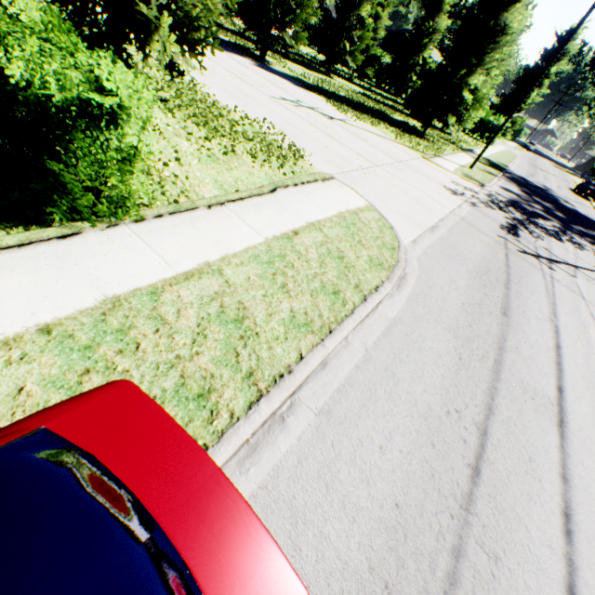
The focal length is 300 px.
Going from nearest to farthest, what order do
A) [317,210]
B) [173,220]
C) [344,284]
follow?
[173,220]
[344,284]
[317,210]

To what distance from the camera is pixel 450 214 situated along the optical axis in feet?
34.3

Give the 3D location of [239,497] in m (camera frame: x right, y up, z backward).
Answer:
(-0.31, -1.05, -1.56)

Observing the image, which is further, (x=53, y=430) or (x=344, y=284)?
(x=344, y=284)

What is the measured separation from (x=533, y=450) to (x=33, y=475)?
17.8 ft

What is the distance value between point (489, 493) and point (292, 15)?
73.4 ft

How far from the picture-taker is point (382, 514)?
2867 mm

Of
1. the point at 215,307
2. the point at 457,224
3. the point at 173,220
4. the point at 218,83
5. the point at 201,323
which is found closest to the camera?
the point at 201,323

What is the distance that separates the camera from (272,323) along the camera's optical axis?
3900mm

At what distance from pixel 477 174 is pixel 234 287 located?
64.4 feet

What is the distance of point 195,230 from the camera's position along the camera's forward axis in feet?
15.3

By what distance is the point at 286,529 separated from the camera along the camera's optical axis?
2.52 metres

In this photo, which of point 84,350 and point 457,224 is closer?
point 84,350

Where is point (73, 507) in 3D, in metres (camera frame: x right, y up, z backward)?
(-0.92, -0.86, -1.22)

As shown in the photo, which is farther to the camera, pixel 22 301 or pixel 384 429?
pixel 384 429

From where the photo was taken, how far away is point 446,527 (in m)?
2.99

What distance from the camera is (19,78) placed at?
2.92 meters

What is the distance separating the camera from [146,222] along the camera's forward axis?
4.37 metres

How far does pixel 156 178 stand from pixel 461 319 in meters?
6.41

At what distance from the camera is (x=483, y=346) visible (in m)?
5.50

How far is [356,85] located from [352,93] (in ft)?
26.3

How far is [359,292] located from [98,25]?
830 cm

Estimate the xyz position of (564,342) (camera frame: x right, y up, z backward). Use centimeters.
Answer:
(607, -102, -676)
